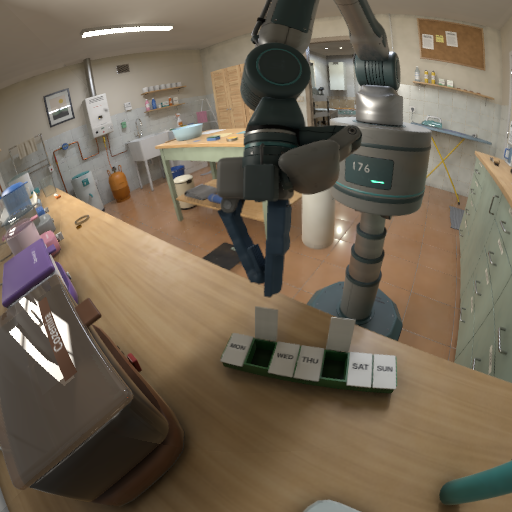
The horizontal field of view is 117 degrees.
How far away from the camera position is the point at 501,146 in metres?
1.753

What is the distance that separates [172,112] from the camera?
401.6 cm

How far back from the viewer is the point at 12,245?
18.91 inches

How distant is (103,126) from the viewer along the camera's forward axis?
9.647 feet

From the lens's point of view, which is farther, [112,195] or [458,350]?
[112,195]

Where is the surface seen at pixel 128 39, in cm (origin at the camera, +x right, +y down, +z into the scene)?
(-175.3, -297.7, 220.1)

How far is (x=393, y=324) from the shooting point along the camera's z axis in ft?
3.433

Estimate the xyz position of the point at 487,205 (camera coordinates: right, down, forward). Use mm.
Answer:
(1358, -296, 1002)

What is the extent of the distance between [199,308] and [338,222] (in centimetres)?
210.5

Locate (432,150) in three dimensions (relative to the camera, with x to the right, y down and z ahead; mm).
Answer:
(2409, -1440, 2612)

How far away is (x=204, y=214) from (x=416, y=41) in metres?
3.569

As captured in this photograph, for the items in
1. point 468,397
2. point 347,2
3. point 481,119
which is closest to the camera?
point 468,397

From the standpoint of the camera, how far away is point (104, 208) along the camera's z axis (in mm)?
3338

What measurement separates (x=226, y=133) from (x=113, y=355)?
86.11 inches

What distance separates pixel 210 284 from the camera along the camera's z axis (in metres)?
0.431

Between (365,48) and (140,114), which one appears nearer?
(365,48)

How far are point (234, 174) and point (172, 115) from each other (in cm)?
482.7

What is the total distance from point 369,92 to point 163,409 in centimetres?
83.0

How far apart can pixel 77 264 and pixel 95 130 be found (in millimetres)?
3558

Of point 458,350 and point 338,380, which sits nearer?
point 338,380

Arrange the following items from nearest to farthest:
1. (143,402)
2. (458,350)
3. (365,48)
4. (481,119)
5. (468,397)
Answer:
1. (143,402)
2. (468,397)
3. (365,48)
4. (458,350)
5. (481,119)

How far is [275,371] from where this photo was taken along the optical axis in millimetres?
260

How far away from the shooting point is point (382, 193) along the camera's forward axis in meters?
0.639
